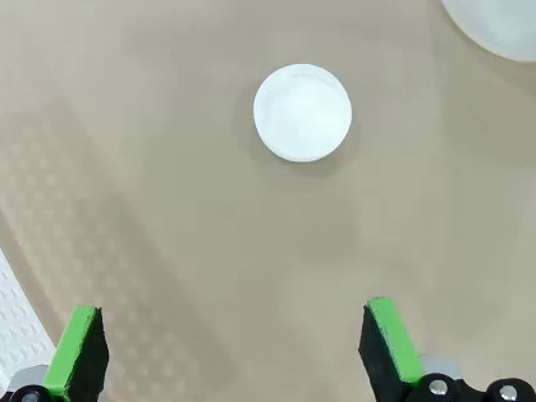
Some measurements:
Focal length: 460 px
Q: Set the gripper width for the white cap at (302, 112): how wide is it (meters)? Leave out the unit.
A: 0.054
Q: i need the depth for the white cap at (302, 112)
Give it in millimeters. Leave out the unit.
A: 249
